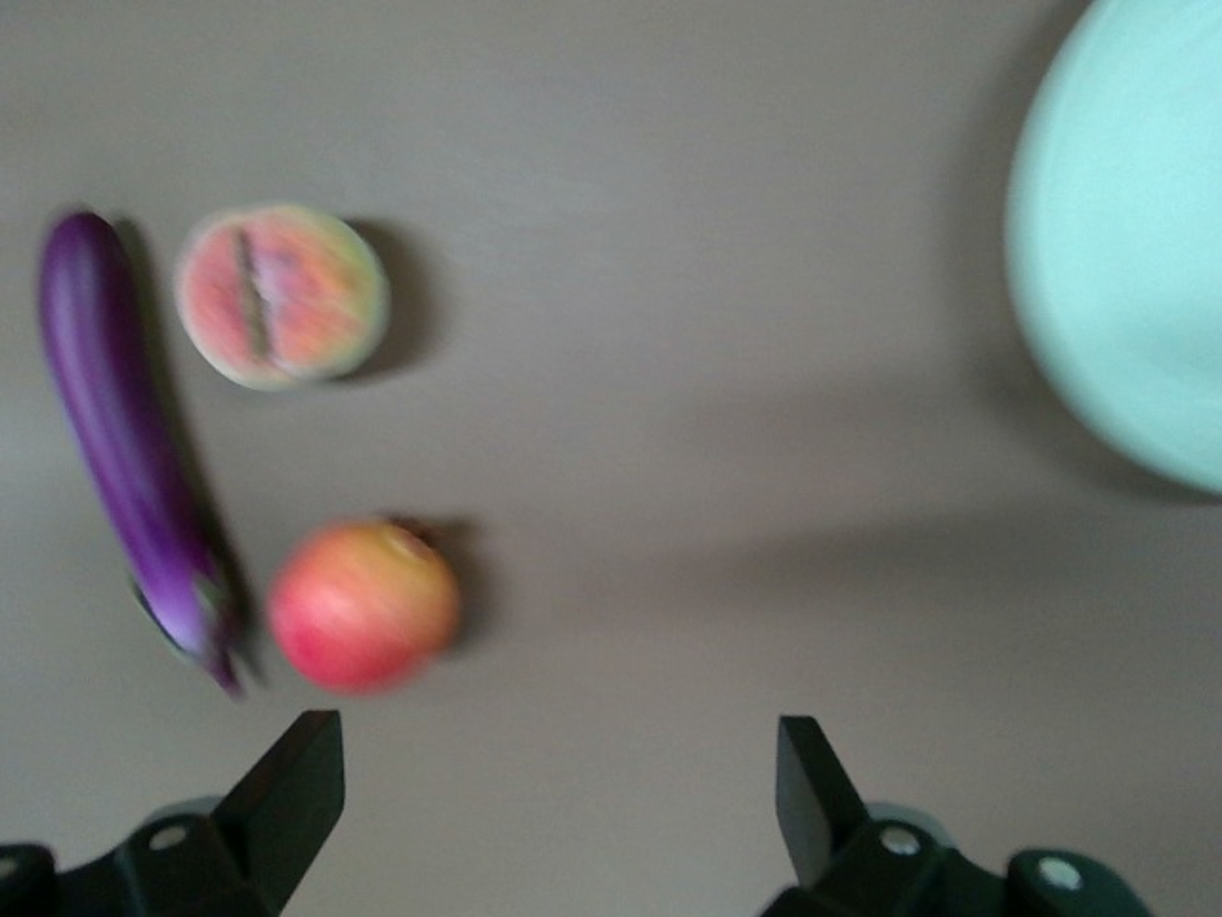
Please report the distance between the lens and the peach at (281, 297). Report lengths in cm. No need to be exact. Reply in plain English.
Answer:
The peach at (281, 297) lies at roughly 29 cm from the camera.
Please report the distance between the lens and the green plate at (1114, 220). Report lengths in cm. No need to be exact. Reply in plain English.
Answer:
The green plate at (1114, 220) lies at roughly 28 cm from the camera.
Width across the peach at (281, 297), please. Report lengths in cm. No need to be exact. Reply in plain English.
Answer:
The breadth of the peach at (281, 297) is about 8 cm.
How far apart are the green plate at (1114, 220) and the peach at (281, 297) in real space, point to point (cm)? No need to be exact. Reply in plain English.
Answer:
The green plate at (1114, 220) and the peach at (281, 297) sit about 33 cm from each other.
